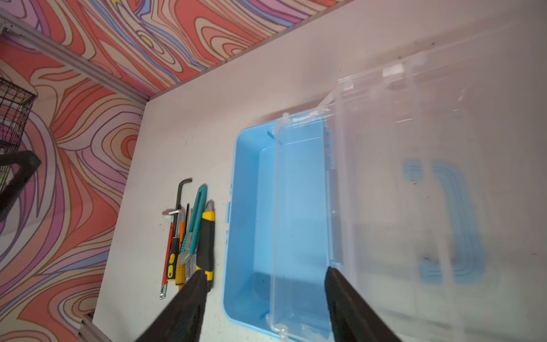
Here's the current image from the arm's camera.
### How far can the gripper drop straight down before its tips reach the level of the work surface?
8.5 inches

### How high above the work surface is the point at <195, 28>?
3.4 inches

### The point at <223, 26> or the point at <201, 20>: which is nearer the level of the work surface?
the point at <223, 26>

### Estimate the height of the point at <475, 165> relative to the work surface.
0.0 inches

